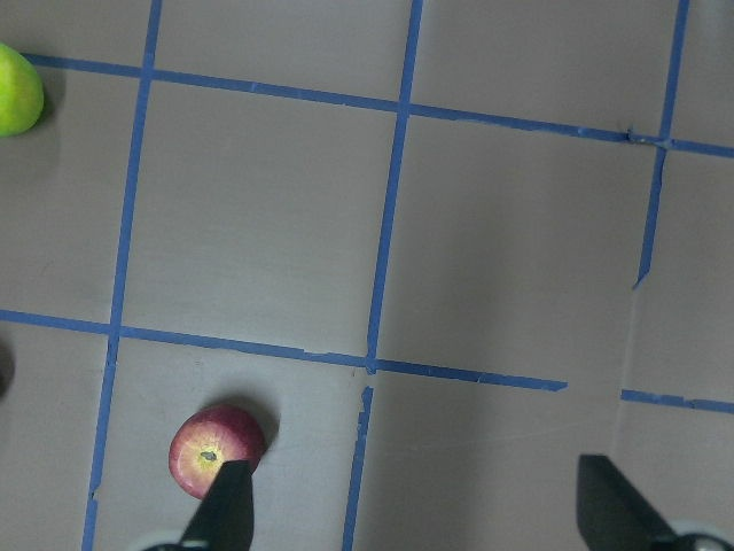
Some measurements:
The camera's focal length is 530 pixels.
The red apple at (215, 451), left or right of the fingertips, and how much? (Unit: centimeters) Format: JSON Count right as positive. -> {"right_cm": -14.1}
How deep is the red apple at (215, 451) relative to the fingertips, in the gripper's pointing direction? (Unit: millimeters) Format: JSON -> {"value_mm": 261}
